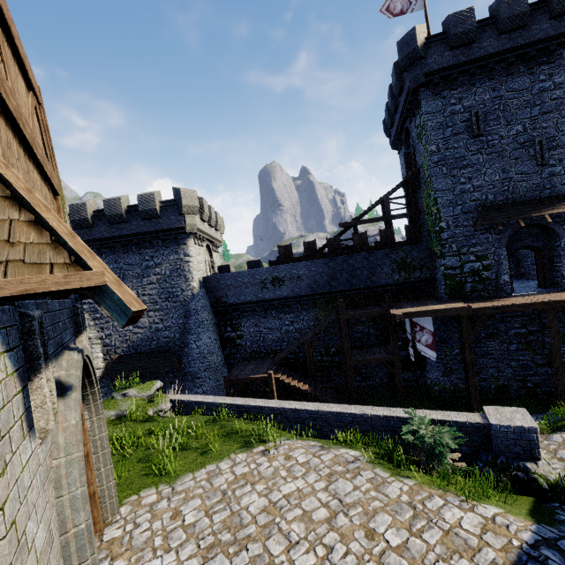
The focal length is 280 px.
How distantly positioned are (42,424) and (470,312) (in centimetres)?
1792

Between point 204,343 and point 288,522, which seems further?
point 204,343

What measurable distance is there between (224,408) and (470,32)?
2427 cm

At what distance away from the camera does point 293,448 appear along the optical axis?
25.3 feet

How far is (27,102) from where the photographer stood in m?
4.96

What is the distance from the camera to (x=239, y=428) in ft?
30.4

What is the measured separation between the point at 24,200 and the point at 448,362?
20283 mm

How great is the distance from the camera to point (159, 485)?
6.87 metres

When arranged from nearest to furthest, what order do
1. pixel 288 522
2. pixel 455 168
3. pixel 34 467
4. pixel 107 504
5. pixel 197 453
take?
pixel 34 467, pixel 288 522, pixel 107 504, pixel 197 453, pixel 455 168

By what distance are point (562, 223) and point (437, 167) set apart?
7808 millimetres

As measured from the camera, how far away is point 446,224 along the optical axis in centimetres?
1820

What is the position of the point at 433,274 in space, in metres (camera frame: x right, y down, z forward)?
(10.91, -0.61, 20.48)

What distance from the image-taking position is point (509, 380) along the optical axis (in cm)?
1688

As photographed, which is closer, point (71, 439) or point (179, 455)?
point (71, 439)

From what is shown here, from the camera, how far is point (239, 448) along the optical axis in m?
8.02

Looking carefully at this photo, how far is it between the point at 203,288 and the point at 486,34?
81.3 feet

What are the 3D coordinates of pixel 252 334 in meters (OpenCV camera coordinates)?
(-2.46, 4.30, 23.50)

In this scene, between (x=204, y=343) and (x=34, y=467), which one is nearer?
(x=34, y=467)

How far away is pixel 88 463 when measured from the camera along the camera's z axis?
5707 millimetres

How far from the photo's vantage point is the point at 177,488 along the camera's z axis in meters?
6.70

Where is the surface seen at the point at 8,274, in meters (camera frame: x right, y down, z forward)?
(-2.08, -0.06, 2.14)

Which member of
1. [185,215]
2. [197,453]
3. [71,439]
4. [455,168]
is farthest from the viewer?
[185,215]

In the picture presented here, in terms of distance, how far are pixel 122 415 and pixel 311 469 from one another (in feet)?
26.9
